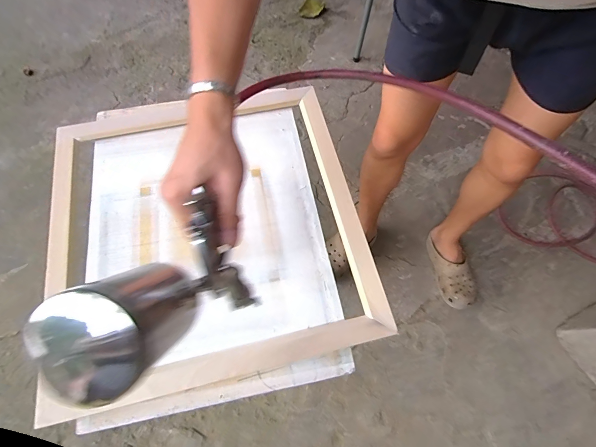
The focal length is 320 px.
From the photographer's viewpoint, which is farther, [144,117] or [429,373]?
[429,373]

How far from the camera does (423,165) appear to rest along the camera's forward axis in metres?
1.193

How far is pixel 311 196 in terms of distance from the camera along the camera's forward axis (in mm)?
603

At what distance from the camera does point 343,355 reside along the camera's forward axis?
0.496 meters

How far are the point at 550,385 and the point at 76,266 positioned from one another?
1.176 meters

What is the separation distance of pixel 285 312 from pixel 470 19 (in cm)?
49.8

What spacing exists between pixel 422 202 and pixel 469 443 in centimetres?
69.6

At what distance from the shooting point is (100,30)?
4.984 feet

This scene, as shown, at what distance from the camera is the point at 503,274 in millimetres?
1014

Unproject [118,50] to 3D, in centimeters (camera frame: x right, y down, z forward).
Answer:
(-78.4, -75.7, 140.3)

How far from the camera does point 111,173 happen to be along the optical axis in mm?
613

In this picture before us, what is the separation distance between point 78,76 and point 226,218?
1.536m

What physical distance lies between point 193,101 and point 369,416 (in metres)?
0.861

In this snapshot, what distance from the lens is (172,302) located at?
267mm

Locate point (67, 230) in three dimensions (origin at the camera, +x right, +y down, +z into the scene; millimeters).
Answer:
(-395, 13, 550)

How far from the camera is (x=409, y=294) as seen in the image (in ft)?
3.247

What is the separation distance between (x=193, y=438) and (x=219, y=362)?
504 millimetres

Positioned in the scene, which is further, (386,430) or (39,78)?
(39,78)

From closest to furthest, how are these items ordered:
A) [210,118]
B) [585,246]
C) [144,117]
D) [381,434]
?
[210,118] < [144,117] < [381,434] < [585,246]

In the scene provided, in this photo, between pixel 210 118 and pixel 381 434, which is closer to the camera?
pixel 210 118

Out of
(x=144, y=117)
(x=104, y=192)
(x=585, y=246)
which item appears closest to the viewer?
(x=104, y=192)

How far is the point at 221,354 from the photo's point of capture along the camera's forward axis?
48.5cm

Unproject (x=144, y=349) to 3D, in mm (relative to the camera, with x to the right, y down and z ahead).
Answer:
(-109, 89, 228)
